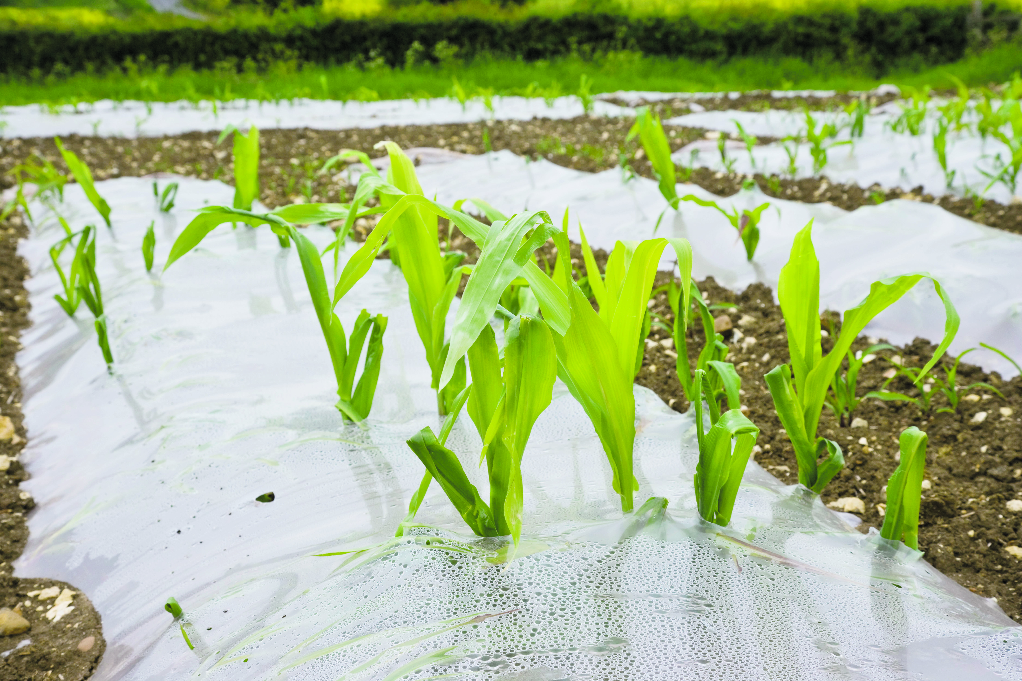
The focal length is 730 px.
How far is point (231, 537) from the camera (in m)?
0.675
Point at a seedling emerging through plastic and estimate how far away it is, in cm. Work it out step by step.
Location: (610, 341)
Opposite edges: (618, 241), (622, 508)
Span in pixels = √((622 − 618)² + (508 − 241)²) = 267 px
Physical span ≈ 22.7 cm
Distance = focal length × physical span / span in pixels = 730 × 22.7 / 267 = 62.1 cm
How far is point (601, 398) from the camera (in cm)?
61.4
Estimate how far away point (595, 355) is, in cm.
59.7
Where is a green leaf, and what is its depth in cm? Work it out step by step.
Location: (495, 278)
Opposite edges: (440, 384), (538, 210)
Span in pixels = √((538 − 440)² + (384 − 210)²) = 200 px
Physical span ≈ 13.9 cm
Distance = focal length × physical span / span in pixels = 730 × 13.9 / 200 = 50.7 cm
